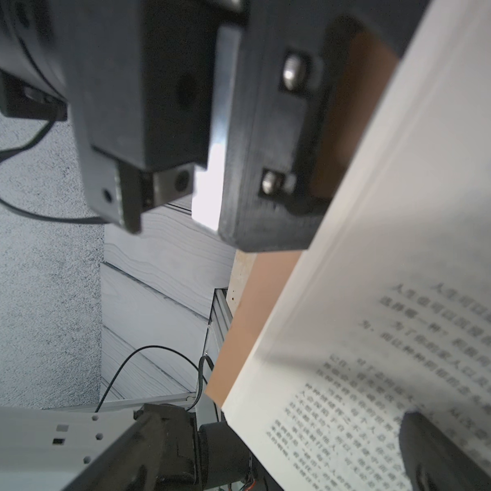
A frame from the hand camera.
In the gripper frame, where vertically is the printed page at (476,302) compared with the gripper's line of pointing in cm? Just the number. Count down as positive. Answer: -4.6
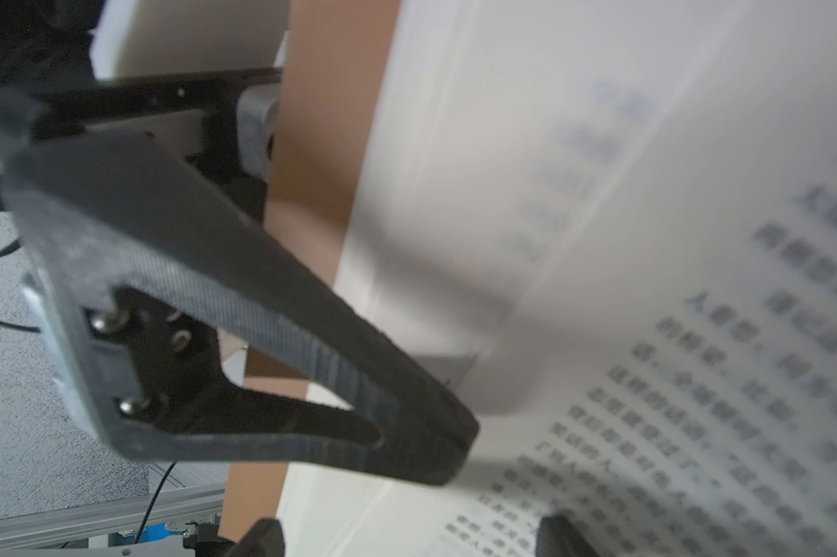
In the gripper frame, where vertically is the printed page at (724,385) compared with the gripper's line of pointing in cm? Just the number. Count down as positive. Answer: -4.6
